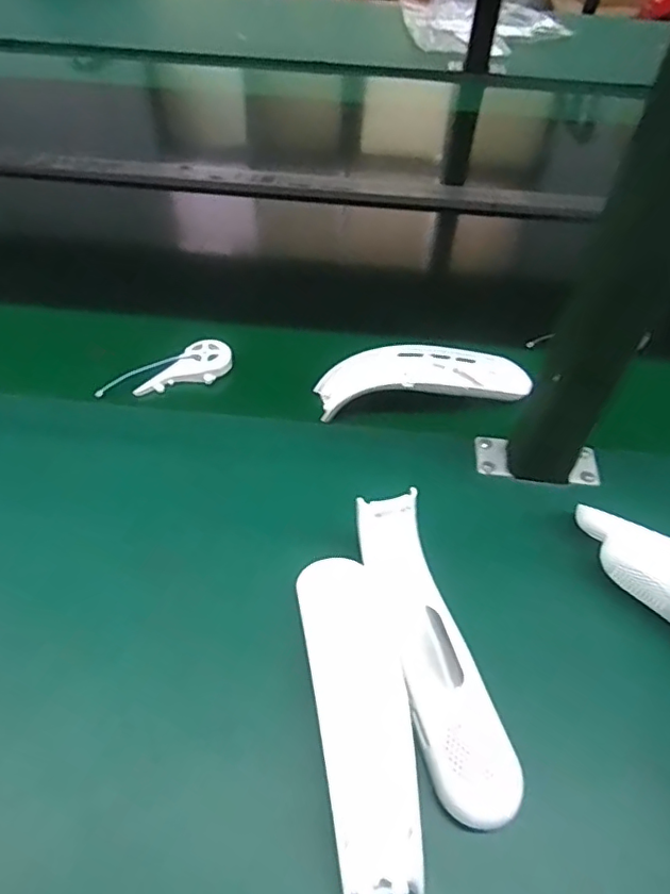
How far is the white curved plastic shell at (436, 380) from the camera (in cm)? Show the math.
Edge pixels: (313, 393), (523, 369)
Real span ≈ 19.5 cm
Span in pixels = √((523 − 313)² + (393 − 369)²) = 211 px
Focal length ≈ 600 px
Depth = focal length × real span ÷ span in pixels = 600 × 19.5 ÷ 211 = 55.5 cm
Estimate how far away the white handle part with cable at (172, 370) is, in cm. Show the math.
Edge pixels: (97, 398), (225, 342)
Real span ≈ 13.3 cm
Span in pixels = √((225 − 97)² + (398 − 342)²) = 140 px
Depth = focal length × real span ÷ span in pixels = 600 × 13.3 ÷ 140 = 57.0 cm
